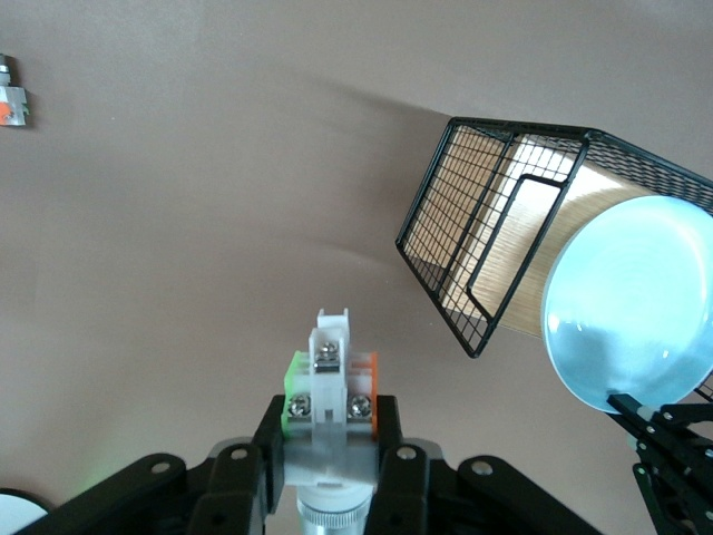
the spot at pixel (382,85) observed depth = 0.449 metres
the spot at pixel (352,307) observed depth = 0.537 metres
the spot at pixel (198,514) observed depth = 0.087 metres
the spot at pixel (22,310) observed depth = 0.496 metres
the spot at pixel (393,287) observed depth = 0.533 metres
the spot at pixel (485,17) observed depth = 0.436 metres
